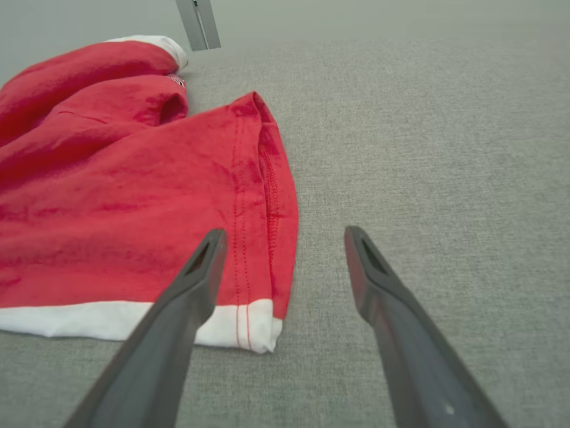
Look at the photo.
1. Distance from camera: which is greater, the spot at pixel 22,163 or the spot at pixel 414,269?
the spot at pixel 22,163
2. Given the spot at pixel 443,357 and the spot at pixel 27,21, return the one closer to the camera.
the spot at pixel 443,357
3. Can you tell how far the spot at pixel 310,85 is from the camera?
~26.0 centimeters
4. How much distance separates the camera from the spot at pixel 469,164?
~17.7 centimeters
5. For this image, is the spot at pixel 327,321 less than 19 centimeters away from the camera?
yes
6. In the actual world, the spot at pixel 310,85 is how far from the spot at pixel 414,269?
~18.7 centimeters
